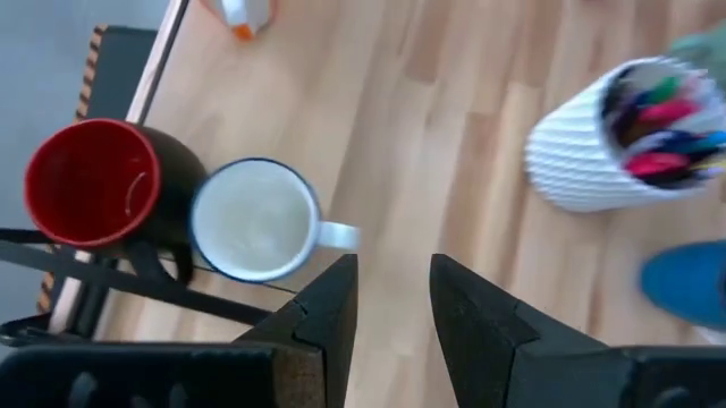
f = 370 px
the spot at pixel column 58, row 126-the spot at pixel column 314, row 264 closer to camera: The spot at pixel column 314, row 264.
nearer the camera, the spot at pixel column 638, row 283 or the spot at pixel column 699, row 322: The spot at pixel column 699, row 322.
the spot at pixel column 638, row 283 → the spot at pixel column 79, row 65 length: 165.9 cm.
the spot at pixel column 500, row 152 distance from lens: 41.8 cm.
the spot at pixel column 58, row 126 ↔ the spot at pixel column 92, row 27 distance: 37.5 cm.
